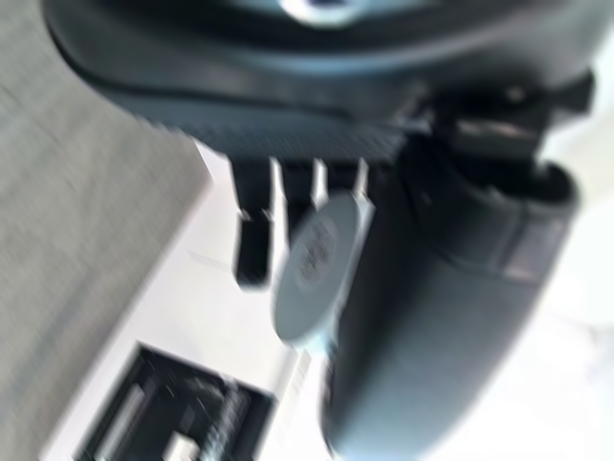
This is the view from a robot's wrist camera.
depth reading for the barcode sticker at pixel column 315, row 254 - 11.1 cm
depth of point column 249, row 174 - 12.6 cm
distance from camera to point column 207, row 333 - 119.4 cm
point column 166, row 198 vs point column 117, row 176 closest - point column 117, row 176
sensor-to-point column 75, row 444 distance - 104.2 cm
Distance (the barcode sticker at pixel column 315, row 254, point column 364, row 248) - 5.3 cm
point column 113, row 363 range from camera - 115.1 cm
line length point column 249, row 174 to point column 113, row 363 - 140.2 cm
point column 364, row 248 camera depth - 6.0 cm
